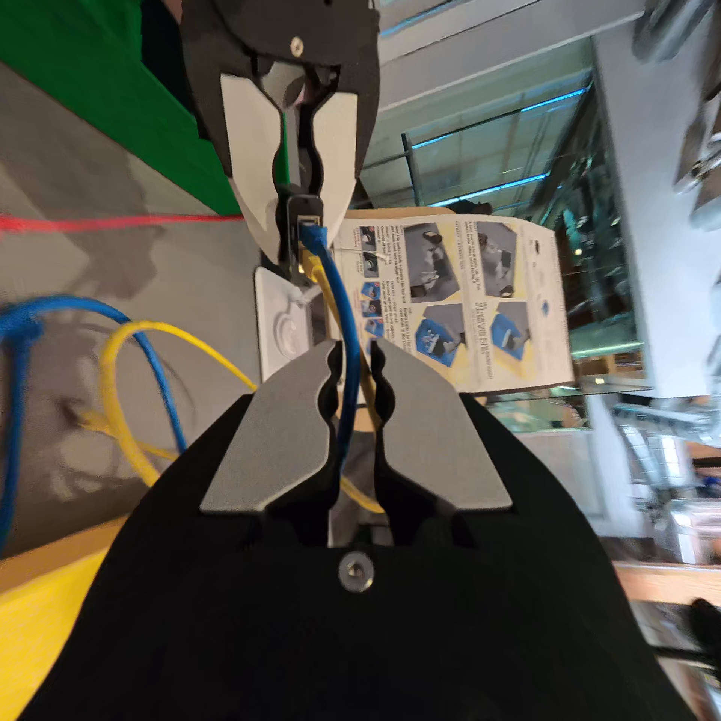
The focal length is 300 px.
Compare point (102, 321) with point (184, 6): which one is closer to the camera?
point (184, 6)
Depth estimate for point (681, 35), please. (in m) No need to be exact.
roughly 2.1 meters
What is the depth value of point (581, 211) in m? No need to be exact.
roughly 3.6 meters
